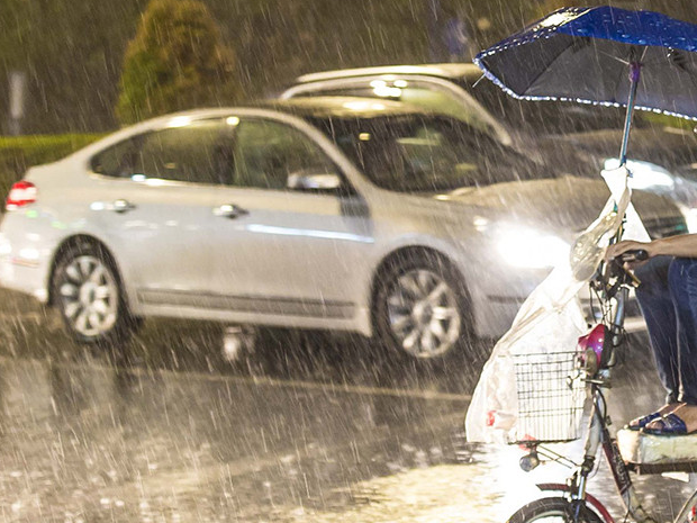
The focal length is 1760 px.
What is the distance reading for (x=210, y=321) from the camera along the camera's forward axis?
12594mm

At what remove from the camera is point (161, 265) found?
1146 centimetres

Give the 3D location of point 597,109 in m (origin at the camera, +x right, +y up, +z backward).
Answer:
(1.95, 1.19, -13.75)

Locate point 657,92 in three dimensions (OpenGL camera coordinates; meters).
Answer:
(1.12, 0.61, -6.34)

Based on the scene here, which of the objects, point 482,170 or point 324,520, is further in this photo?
point 482,170

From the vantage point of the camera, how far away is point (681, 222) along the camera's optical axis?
34.8 feet

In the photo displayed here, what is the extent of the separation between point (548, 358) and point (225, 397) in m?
4.64

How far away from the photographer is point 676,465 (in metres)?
5.51

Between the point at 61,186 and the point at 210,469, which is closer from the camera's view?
the point at 210,469

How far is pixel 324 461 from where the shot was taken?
315 inches

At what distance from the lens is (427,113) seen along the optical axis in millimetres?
11605

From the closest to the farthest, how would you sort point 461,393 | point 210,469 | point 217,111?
point 210,469
point 461,393
point 217,111

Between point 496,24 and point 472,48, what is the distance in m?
3.10

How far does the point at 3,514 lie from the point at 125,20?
33.7m

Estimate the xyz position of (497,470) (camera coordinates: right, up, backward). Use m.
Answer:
(0.65, -0.92, -7.71)

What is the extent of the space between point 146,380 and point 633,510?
5.34 meters

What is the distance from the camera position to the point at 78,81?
152ft

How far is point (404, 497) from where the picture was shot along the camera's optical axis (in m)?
7.25

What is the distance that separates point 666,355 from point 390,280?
4909 millimetres

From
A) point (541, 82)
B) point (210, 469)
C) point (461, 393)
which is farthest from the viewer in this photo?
point (461, 393)

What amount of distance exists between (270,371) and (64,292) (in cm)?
203

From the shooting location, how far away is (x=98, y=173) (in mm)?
12008

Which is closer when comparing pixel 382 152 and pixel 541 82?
pixel 541 82
